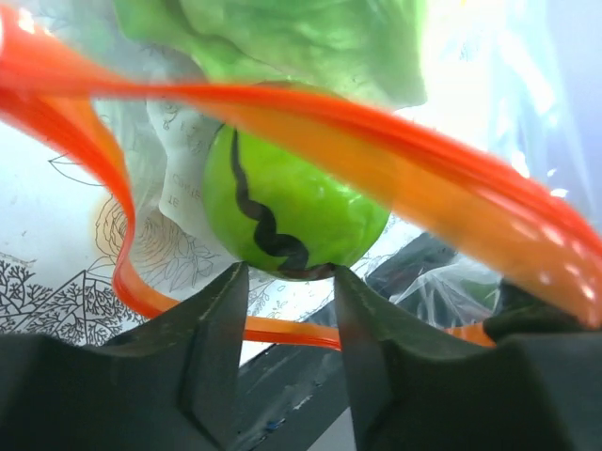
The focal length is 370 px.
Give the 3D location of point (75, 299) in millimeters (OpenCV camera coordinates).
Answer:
(-90, 29, 150)

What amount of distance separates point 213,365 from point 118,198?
0.10m

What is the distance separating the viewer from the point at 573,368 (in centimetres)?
3.1

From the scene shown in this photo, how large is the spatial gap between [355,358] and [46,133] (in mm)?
127

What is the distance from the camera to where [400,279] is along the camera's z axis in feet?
1.16

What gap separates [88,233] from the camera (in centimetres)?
14.9

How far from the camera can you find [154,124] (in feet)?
0.51

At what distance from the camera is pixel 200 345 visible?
0.245ft

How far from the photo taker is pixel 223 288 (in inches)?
4.42

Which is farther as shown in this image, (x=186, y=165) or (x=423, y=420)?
(x=186, y=165)

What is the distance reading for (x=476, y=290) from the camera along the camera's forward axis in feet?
1.09

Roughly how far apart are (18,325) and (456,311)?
0.33 m

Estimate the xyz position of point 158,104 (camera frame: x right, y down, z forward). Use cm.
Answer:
(-5.6, -5.2, 15.3)

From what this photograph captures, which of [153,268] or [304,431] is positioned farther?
[304,431]

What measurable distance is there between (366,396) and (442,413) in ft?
0.12

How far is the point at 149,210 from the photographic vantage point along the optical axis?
0.540 feet

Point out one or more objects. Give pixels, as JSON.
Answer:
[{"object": "zip strip", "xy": [395, 141]}]

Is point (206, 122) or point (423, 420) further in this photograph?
point (206, 122)
